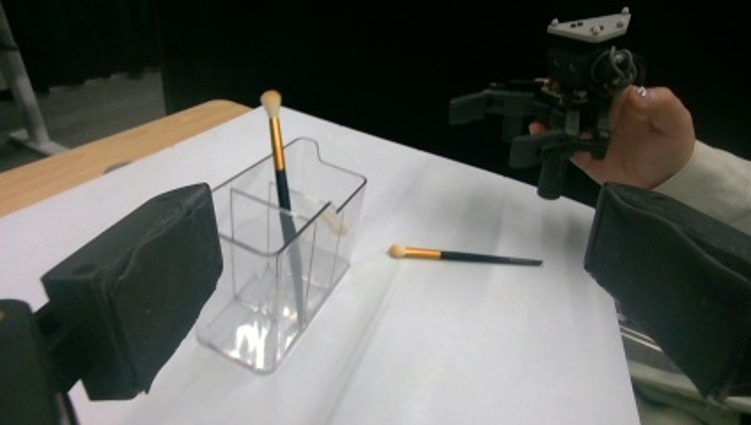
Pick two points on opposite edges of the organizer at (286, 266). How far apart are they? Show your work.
Real span: about 16.7 cm
Edge pixels: (252, 369), (300, 138)
Span in the image = sqrt((300 - 252)^2 + (369 - 138)^2) = 236 px
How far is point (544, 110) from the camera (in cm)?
34.6
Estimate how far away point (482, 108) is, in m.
0.375
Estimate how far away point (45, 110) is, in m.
1.786
